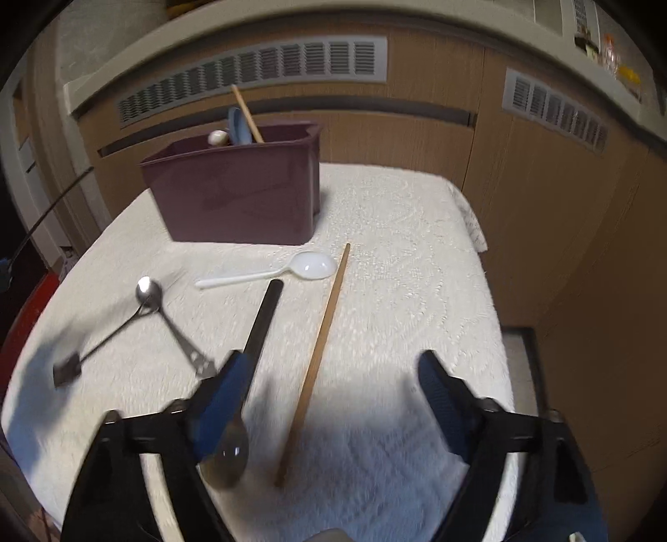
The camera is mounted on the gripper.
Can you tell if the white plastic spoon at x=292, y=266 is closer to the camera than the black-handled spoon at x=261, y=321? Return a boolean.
False
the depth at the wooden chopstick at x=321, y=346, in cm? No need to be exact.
17 cm
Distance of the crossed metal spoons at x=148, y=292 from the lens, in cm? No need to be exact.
20 cm
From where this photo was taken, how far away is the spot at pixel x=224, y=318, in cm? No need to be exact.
19 cm
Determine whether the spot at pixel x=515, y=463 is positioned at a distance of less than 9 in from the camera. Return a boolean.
True
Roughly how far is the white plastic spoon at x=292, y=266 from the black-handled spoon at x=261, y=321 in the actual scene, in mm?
58 mm
